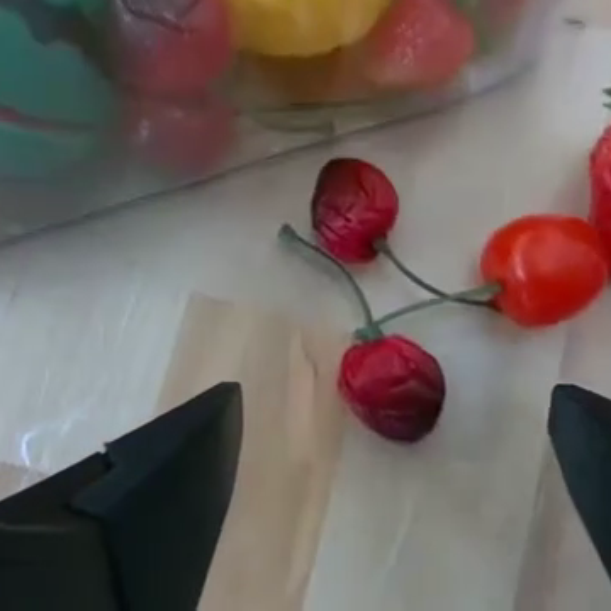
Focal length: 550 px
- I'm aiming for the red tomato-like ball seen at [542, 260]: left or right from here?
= right
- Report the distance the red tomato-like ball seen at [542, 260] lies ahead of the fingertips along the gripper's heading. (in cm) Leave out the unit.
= 1.1
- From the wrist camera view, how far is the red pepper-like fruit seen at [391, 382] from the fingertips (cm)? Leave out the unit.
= 0.5
